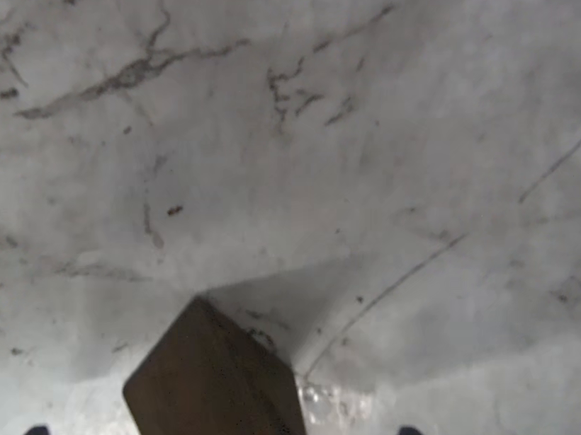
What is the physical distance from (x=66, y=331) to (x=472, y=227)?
9.0 centimetres

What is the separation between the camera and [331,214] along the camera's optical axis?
101 millimetres

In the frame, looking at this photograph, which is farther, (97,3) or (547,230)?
(547,230)

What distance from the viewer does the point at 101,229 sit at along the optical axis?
0.314 ft

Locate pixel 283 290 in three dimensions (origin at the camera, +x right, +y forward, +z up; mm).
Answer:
(-2, 104, -14)

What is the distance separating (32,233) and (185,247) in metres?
0.03

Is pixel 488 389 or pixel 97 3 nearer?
pixel 97 3

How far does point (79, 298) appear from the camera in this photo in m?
0.10

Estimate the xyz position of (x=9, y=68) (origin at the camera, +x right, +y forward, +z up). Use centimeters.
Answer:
(-5.5, 8.5, 2.7)

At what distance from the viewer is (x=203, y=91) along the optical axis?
9.1cm

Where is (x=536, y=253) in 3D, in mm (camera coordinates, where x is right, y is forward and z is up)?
(51, 109, -7)

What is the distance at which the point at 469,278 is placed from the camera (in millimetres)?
108

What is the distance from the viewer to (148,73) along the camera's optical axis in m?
0.09

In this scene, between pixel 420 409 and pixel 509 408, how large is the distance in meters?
0.02

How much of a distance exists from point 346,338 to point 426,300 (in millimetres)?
19

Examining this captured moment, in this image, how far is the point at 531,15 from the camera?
0.09 m

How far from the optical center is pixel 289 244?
102 millimetres

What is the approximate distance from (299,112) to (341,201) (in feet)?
0.06

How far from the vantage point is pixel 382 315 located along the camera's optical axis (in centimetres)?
10.9

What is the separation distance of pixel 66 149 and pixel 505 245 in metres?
0.09
